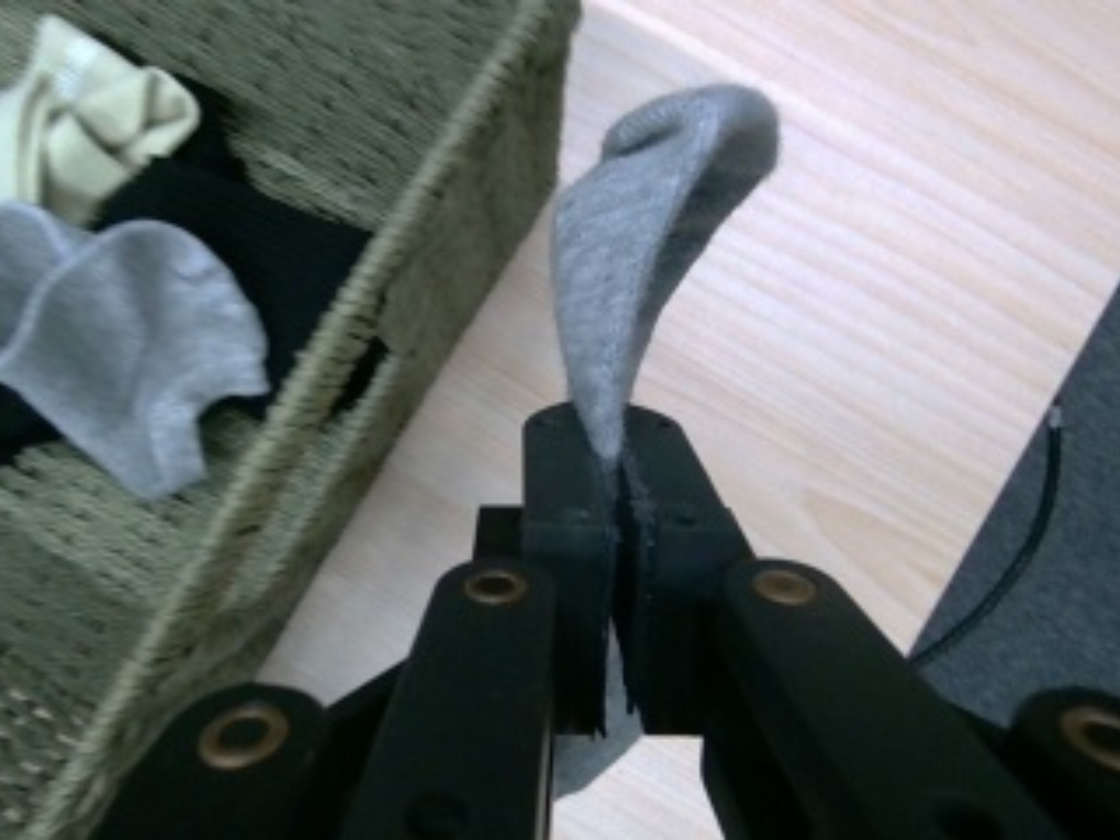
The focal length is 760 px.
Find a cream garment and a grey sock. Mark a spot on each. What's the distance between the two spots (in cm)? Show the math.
Cream garment: pixel (47, 148), depth ≈ 23.4 cm
Grey sock: pixel (110, 320), depth ≈ 22.0 cm
Difference across the image ≈ 6.1 cm
Depth difference = 23.4 - 22.0 = 1.4 cm
Straight-line distance = √(difference across the image² + depth difference²) = √(6.1² + 1.4²) = 6.3 cm
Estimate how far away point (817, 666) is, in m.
0.063
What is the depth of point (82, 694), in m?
0.271
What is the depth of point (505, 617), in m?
0.070
